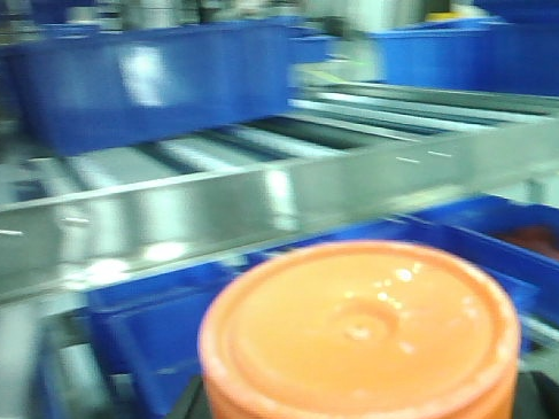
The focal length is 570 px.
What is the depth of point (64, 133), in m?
0.877
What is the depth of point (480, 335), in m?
0.081
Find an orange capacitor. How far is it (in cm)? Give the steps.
Position in the image: (359, 392)
Edges: (207, 396), (513, 396)
Size in the image = 513 - 207 = 306 px
True size ~ 4.1 cm
Depth = focal length * true size / size in the image = 570 * 4.1 / 306 = 7.6 cm
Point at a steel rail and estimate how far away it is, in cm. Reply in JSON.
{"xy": [223, 211], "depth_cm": 67.7}
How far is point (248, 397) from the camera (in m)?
0.072
